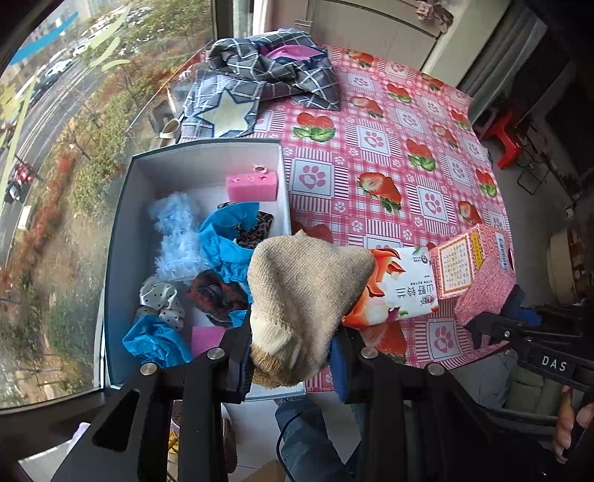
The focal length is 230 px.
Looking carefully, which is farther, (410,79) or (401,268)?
(410,79)

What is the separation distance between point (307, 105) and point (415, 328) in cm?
46.5

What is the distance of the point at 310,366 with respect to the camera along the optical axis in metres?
0.09

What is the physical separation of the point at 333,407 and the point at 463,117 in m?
1.11

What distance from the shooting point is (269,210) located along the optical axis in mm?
330

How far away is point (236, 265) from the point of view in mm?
223

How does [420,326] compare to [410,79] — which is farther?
[410,79]

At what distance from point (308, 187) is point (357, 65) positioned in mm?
504

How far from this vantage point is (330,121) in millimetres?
406

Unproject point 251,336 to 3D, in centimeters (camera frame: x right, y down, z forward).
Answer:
(-1.6, 3.4, 8.7)

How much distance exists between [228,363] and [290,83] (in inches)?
20.49

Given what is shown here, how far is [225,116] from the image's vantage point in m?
0.36

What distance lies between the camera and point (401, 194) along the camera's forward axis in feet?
1.23

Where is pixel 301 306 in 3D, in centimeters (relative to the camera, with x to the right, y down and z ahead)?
(0.4, 2.2, 9.1)

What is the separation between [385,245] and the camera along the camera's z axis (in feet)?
1.11

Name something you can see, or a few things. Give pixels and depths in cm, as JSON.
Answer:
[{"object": "grey box", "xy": [119, 237], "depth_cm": 20.8}, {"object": "pink sponge", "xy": [253, 185], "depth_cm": 29.2}, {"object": "polka-dot scrunchie", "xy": [160, 296], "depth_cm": 23.0}, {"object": "pink strawberry-and-paw tablecloth", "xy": [375, 174], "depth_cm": 37.8}, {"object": "plaid cloth", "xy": [267, 74], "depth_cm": 35.6}, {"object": "beige knit sock", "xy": [304, 296], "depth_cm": 9.2}]

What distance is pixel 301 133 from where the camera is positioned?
1.263ft

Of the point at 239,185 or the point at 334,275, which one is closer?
the point at 334,275
